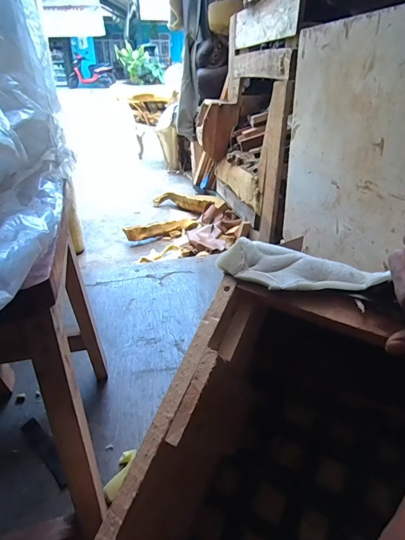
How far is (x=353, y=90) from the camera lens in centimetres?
81.3

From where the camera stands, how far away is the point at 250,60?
145.6cm

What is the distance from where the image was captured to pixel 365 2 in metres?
1.08

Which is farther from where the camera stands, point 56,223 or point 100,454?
point 100,454

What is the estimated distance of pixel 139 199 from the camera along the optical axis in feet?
7.74

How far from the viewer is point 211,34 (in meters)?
1.85

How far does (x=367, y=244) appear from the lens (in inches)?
33.78

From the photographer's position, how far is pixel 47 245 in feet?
1.05

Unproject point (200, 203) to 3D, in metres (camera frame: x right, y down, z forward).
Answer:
(-0.008, -0.354, 1.799)

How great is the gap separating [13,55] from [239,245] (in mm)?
337

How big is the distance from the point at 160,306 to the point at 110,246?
695mm

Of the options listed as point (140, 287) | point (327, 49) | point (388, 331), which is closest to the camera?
point (388, 331)

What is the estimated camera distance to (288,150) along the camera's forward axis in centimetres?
117.2

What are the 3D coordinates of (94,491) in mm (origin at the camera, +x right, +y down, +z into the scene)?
(-125, 256, 390)

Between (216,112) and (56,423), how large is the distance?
1661 mm

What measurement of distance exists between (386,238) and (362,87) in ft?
1.17

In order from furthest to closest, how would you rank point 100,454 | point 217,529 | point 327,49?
point 327,49 > point 100,454 > point 217,529

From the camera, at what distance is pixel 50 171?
45.2 centimetres

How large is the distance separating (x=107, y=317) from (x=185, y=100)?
164.9 cm

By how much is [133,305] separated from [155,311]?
74 millimetres

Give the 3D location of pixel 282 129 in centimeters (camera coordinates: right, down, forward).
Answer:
(28.0, -49.4, 118.4)

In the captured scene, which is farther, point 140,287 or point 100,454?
point 140,287

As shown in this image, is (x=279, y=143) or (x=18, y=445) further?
(x=279, y=143)
